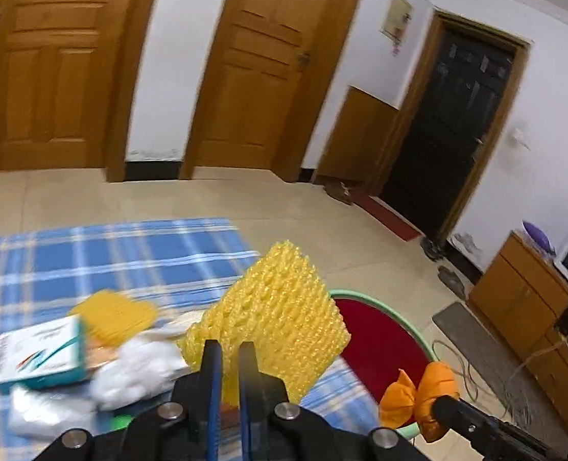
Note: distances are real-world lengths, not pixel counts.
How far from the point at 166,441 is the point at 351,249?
6.113 feet

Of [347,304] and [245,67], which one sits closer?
[347,304]

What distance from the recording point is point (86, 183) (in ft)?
4.884

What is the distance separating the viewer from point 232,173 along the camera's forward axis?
87.69 inches

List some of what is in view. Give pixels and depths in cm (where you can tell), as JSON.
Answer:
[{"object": "yellow foam fruit net", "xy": [273, 320]}, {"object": "bin", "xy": [378, 335], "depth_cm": 49.3}, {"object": "medicine box", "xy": [41, 353], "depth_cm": 16.6}, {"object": "peel", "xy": [424, 404], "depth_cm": 18.8}]

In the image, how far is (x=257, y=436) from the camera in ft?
0.211

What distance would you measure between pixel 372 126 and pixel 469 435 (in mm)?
2769

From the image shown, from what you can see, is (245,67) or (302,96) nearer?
(245,67)

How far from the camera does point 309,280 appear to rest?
0.155 meters

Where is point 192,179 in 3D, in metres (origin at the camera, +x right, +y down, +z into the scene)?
(-0.578, -0.337, 1.942)

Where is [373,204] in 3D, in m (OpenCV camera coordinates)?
(0.824, -0.249, 2.801)

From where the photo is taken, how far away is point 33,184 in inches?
51.45

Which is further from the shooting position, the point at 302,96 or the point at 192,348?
the point at 302,96

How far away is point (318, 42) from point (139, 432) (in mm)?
2473

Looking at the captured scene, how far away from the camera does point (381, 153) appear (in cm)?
288.1

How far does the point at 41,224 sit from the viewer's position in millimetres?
1090

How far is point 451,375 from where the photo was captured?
198mm

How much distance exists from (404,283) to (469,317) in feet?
1.751
